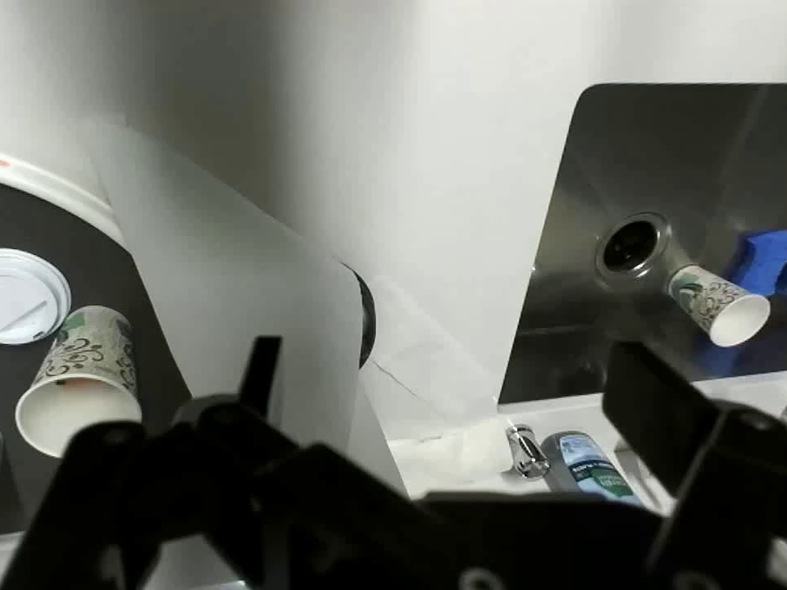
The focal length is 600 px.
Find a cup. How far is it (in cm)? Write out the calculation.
Location: (79, 394)
Edge pixels: (53, 455), (129, 324)
Apparent span = √((129 − 53)² + (455 − 324)²) = 151 px
Real span ≈ 12.5 cm
Distance from the camera = focal length × real span ÷ apparent span = 600 × 12.5 ÷ 151 = 49.7 cm
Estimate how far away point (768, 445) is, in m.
0.11
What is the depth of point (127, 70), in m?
0.46
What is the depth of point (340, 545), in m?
0.08
